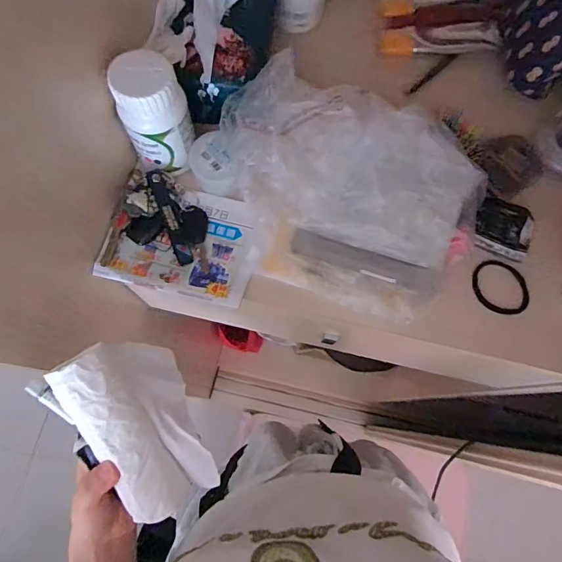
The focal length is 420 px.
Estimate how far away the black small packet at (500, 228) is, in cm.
41.0
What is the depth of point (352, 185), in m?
0.300
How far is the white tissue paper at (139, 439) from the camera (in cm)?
30.1
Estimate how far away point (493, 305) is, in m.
0.398
